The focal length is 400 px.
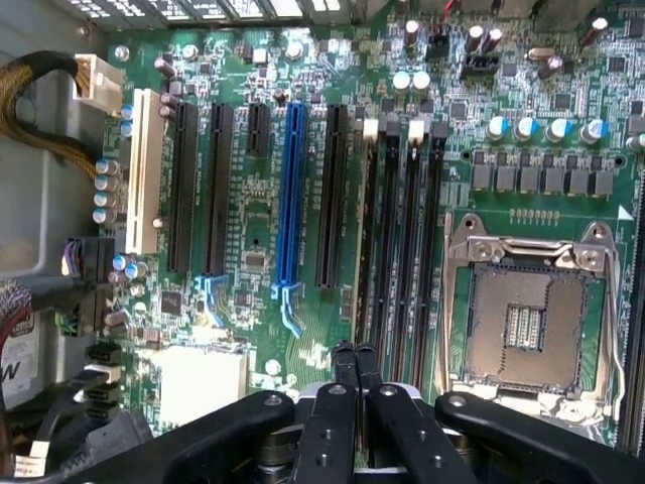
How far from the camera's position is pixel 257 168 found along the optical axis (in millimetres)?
208

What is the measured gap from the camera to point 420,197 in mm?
192

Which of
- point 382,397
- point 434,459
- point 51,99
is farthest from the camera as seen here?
point 51,99

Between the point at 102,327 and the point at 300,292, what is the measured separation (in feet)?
0.375

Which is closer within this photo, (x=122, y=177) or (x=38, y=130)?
(x=38, y=130)

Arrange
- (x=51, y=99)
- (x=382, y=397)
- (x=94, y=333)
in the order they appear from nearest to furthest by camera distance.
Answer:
(x=382, y=397) → (x=51, y=99) → (x=94, y=333)

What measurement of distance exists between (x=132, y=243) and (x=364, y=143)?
13.0 cm

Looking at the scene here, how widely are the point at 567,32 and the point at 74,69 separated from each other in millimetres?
228

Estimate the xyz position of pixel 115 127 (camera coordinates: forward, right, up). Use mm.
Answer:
(223, -117, 67)

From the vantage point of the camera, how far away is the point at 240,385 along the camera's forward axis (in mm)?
209

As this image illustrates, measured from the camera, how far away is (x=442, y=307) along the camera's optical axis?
19.1 cm

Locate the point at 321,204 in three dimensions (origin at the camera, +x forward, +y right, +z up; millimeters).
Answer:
(196, 0, 21)

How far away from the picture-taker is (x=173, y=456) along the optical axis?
0.078 m

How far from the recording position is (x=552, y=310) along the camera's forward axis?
181 mm

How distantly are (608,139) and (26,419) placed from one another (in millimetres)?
334

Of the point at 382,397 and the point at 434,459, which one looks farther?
the point at 382,397

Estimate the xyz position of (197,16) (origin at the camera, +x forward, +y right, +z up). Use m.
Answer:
(0.202, -0.064, 0.118)

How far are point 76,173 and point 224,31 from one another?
11.1cm

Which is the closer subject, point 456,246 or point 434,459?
point 434,459

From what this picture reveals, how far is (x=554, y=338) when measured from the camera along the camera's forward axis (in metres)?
0.182

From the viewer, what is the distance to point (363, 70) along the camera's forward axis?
197 mm

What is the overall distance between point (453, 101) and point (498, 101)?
0.068ft

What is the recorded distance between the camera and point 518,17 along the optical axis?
182 millimetres
